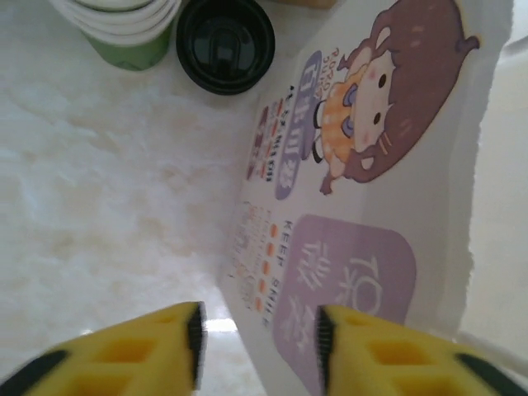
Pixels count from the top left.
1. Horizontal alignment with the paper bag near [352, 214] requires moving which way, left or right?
right
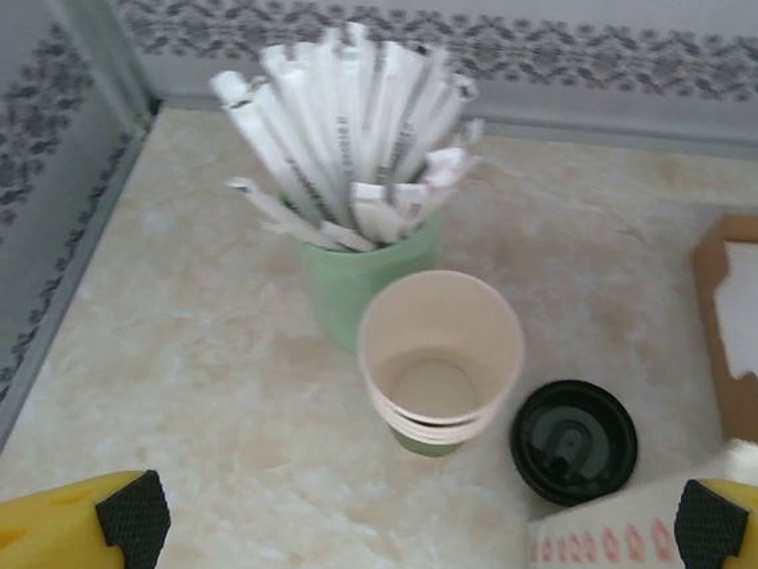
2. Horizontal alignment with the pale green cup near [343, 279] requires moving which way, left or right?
left
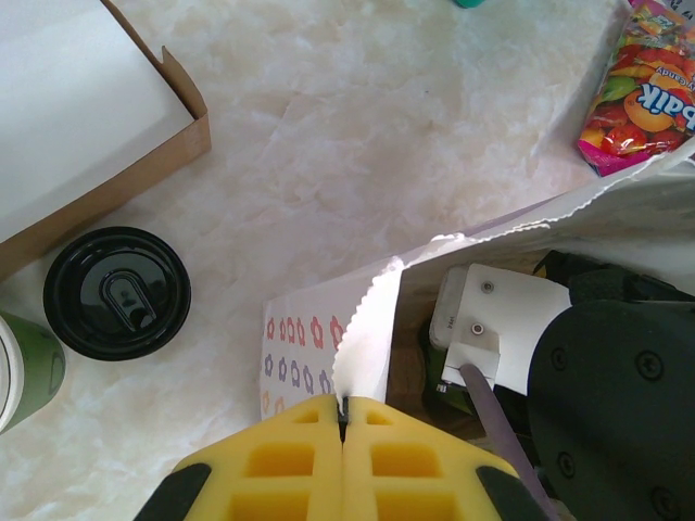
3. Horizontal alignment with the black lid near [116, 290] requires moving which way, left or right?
left
